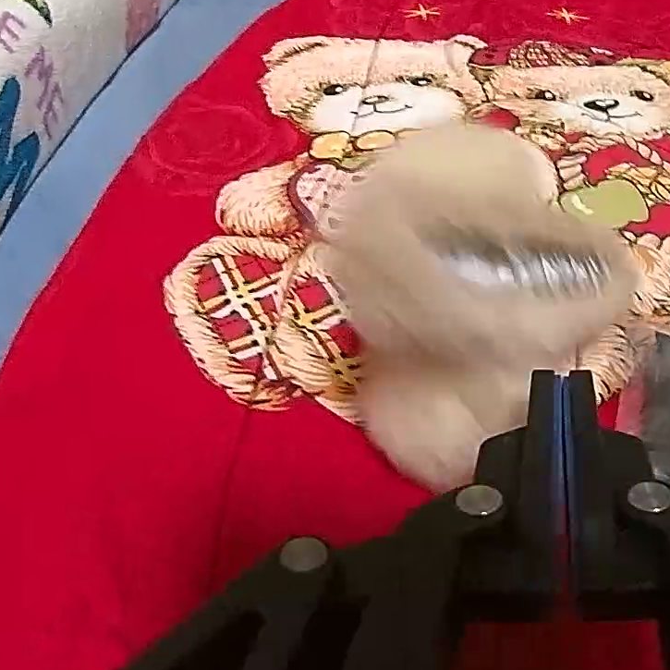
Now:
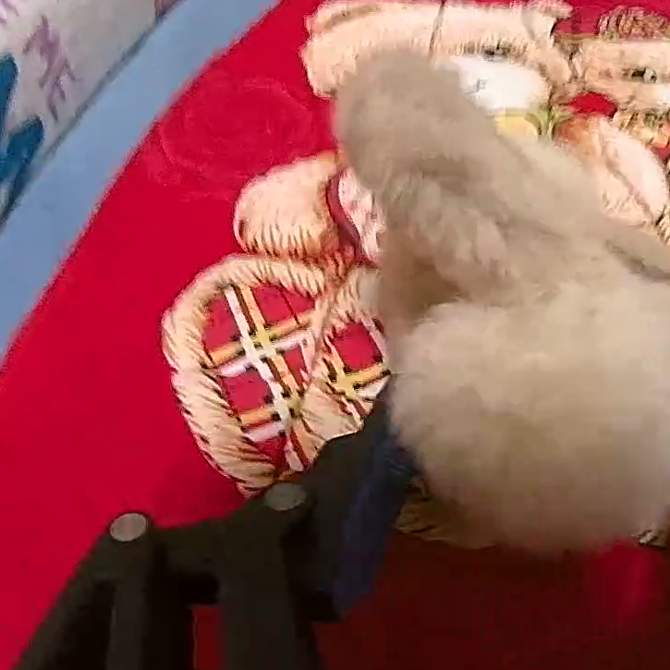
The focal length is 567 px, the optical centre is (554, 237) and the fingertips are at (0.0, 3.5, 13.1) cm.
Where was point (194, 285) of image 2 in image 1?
[187, 256]
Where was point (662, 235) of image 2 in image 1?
[548, 214]
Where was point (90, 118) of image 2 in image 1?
[74, 138]
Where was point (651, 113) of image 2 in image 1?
[548, 125]
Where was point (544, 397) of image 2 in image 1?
[438, 318]
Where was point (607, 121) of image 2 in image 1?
[510, 131]
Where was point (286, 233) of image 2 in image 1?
[258, 219]
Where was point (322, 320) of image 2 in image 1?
[287, 277]
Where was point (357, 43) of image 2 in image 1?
[306, 74]
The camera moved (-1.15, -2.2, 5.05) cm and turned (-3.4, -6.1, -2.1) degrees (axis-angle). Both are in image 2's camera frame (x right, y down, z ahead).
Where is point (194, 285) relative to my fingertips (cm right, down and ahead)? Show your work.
Match in image 1: (187, 256)
Lens distortion: too large to triangulate
Depth by eye ≈ 13.9 cm
Right of the camera ≈ -10.4 cm
Down from the camera ≈ 1.4 cm
From the fingertips = (right, down, depth) - fingertips = (-10.4, 1.4, 13.9) - (0.0, 3.5, 13.1) = (-10.4, -2.1, 0.8) cm
Between the fingers? no
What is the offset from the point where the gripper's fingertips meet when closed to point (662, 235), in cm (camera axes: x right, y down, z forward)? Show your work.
Match in image 1: (548, 214)
Lens distortion: small
Without the rotation = (548, 214) rotated by (3.4, 6.1, 2.1) degrees = (610, 181)
Parallax in y = 181 - 235 = -54 px
Pixels from centre = 181 - 237 = -56 px
Depth = (focal length * move down - pixels from centre * move ahead) / parallax = (567 * (-2.2) - (-56) * 5.05) / (-54) = (-1247.4 - (-282.8)) / (-54) = -964.6 / (-54) = 17.9 cm
Right of the camera = (x - centre x) * depth / focal length = (662 - 554) * 17.9 / 567 = 3.4 cm
Down from the camera = (y - centre y) * depth / focal length = (235 - 237) * 17.9 / 567 = -0.1 cm
From the fingertips = (right, down, depth) - fingertips = (3.4, -0.1, 17.9) - (0.0, 3.5, 13.1) = (3.4, -3.6, 4.8) cm
Between the fingers? no
